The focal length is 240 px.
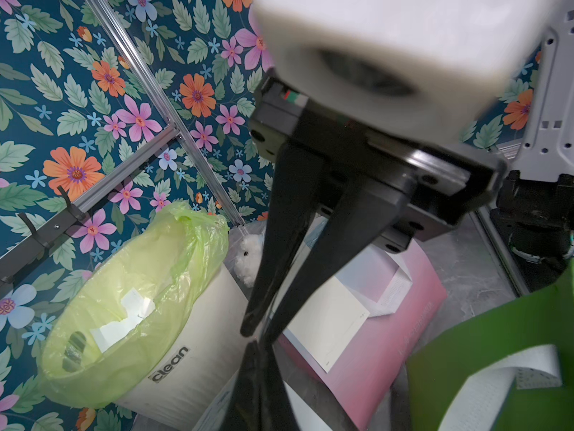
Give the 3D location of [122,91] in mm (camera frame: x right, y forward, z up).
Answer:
(-472, 645, 334)

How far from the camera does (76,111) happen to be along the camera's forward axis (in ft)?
1.73

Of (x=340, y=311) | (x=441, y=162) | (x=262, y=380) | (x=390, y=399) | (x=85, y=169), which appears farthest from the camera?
(x=85, y=169)

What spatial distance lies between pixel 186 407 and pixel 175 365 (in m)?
0.08

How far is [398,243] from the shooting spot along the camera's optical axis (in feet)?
0.44

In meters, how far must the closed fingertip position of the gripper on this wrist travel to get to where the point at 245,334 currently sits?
0.02

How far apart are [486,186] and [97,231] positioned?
0.68 m

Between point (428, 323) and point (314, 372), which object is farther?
point (428, 323)

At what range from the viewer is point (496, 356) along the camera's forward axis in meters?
0.22

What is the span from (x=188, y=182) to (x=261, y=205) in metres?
0.29

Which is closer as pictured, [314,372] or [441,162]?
[441,162]

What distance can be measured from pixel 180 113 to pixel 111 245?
0.46 m

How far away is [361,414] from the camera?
32.7 cm

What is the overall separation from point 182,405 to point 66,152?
21.57 inches

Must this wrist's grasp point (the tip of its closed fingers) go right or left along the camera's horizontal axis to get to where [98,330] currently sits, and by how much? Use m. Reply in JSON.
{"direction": "left", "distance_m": 0.316}

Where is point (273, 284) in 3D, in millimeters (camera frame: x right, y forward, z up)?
(-7, 107, -29)

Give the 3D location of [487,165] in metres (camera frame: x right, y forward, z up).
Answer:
(0.070, 0.093, 0.017)

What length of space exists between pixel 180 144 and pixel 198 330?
682 millimetres

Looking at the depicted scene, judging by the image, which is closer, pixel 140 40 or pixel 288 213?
pixel 288 213

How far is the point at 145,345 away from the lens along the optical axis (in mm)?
249

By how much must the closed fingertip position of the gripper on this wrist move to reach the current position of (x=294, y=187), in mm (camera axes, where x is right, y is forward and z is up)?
(12, 13, 63)

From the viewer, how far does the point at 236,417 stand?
0.194ft

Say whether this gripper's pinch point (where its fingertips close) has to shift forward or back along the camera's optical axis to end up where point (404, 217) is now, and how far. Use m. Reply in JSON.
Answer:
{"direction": "forward", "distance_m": 0.023}

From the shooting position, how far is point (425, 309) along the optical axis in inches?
15.25

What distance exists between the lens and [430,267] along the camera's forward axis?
1.309 ft

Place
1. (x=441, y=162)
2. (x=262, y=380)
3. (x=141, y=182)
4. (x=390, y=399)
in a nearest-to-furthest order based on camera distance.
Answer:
(x=262, y=380)
(x=441, y=162)
(x=390, y=399)
(x=141, y=182)

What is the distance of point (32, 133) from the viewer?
444 mm
